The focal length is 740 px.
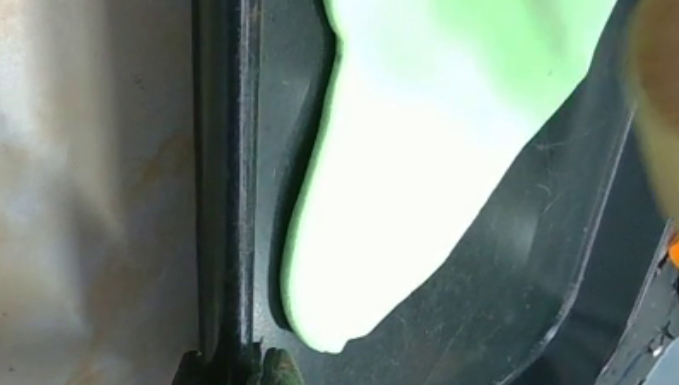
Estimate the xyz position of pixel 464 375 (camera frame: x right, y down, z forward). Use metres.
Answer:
(0.045, 0.067, 0.272)

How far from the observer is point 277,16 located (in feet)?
0.442

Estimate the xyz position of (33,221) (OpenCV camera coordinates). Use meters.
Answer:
(-0.048, 0.004, 0.110)

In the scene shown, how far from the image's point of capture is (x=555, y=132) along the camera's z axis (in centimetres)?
24.9

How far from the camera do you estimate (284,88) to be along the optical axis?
0.467 ft

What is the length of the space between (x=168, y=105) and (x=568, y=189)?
19.0 centimetres

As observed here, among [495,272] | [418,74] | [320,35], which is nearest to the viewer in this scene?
[320,35]

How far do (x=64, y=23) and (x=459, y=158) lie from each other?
0.390 ft

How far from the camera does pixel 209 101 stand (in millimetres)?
120

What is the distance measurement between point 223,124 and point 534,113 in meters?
0.126

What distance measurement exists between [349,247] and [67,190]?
77mm

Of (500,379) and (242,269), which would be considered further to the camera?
(500,379)

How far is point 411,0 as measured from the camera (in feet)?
0.516

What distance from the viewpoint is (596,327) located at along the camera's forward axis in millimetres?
334

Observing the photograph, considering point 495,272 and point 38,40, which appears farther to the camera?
point 495,272

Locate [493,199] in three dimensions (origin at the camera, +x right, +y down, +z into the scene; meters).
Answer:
(0.046, 0.003, 0.234)

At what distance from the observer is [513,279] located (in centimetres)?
27.1

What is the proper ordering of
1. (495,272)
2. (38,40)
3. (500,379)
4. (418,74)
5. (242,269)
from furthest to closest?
(500,379) > (495,272) > (418,74) > (242,269) > (38,40)

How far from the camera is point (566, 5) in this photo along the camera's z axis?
0.689 ft

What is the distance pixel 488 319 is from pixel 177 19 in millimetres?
184

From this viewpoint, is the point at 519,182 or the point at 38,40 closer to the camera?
the point at 38,40

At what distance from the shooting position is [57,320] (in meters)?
0.120

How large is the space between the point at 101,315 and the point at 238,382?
2.8 cm
